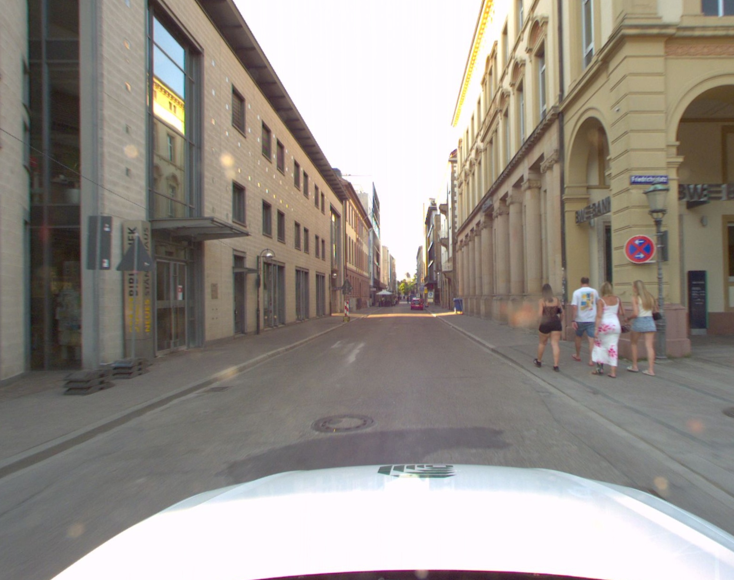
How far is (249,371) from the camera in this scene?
1057cm

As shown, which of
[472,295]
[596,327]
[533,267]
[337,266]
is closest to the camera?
[596,327]

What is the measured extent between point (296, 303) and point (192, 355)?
568 inches

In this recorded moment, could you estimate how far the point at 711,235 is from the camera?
1334 cm

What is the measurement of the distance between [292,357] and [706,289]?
12396mm

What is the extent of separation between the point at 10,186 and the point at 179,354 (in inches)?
218

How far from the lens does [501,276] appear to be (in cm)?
2308

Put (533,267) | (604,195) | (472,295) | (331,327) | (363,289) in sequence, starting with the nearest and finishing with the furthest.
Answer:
(604,195) < (533,267) < (331,327) < (472,295) < (363,289)

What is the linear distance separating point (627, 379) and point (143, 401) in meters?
7.58

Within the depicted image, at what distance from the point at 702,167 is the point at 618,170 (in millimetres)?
5785

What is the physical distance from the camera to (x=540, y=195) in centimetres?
1732

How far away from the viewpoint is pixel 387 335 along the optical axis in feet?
57.5

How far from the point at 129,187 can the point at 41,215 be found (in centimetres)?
183

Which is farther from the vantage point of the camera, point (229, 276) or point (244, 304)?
point (244, 304)

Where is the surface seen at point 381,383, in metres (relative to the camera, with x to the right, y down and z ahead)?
(0.27, 1.53, 7.61)

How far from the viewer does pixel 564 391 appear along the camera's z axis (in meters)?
6.61

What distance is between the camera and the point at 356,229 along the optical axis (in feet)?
195

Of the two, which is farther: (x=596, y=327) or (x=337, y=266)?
(x=337, y=266)

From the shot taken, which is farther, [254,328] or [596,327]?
[254,328]

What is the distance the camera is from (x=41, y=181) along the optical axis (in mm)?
10964

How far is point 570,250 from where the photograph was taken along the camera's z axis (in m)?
13.5

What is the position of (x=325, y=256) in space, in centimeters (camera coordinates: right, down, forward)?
(-314, -267, 3716)

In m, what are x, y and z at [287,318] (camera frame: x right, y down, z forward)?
(-4.14, 1.53, 25.21)
